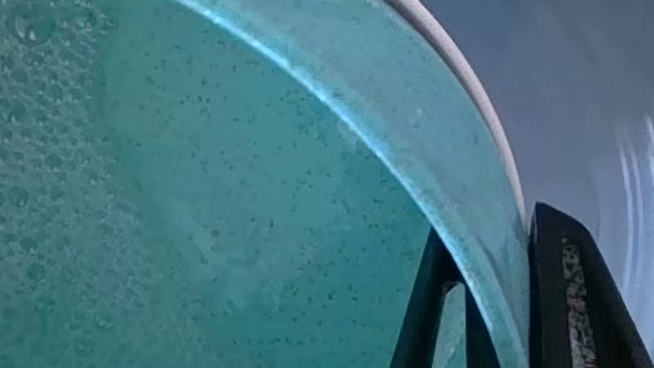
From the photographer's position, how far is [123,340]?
19.7 cm

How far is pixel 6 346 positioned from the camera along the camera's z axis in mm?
198

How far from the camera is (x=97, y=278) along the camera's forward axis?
19.5cm

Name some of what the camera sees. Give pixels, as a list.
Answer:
- plate (620, 107)

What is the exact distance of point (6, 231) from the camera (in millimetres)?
191

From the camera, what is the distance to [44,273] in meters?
0.195
